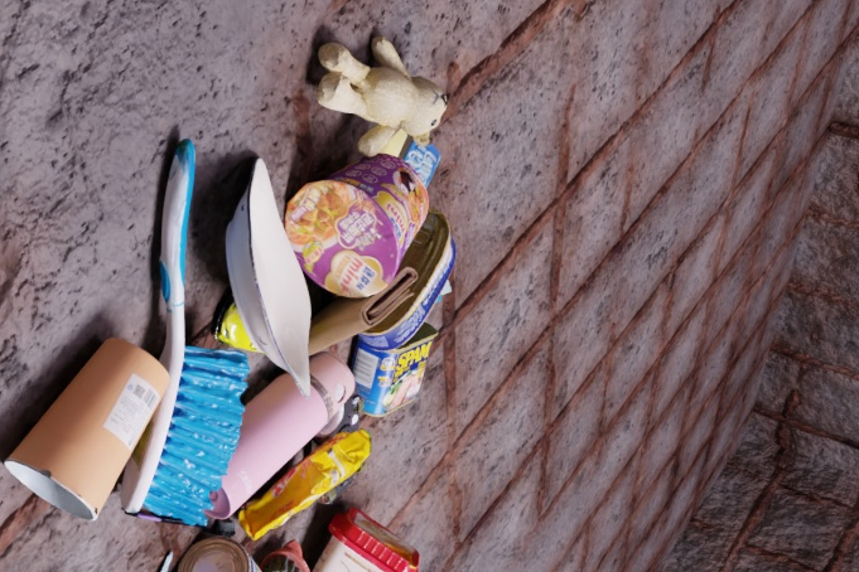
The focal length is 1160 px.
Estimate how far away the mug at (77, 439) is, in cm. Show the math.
Edge pixels: (154, 358), (42, 499)
True span ~ 13.4 cm
Apparent span = sqrt((154 - 42)**2 + (499 - 358)**2) = 180 px
Distance = focal length * true span / apparent span = 1160 * 13.4 / 180 = 86.4 cm
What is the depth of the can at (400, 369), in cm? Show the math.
Edge pixels: (435, 327), (360, 413)
True span ~ 12.2 cm
Apparent span = sqrt((435 - 360)**2 + (413 - 327)**2) = 114 px
Distance = focal length * true span / apparent span = 1160 * 12.2 / 114 = 124.1 cm
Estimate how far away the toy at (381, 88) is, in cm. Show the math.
Edge pixels: (317, 97), (447, 97)
True span ~ 11.2 cm
Apparent span = 447 - 317 = 130 px
Distance = focal length * true span / apparent span = 1160 * 11.2 / 130 = 99.9 cm
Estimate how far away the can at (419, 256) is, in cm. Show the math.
Edge pixels: (446, 219), (371, 350)
True span ~ 15.1 cm
Apparent span = sqrt((446 - 371)**2 + (350 - 219)**2) = 151 px
Distance = focal length * true span / apparent span = 1160 * 15.1 / 151 = 116.0 cm
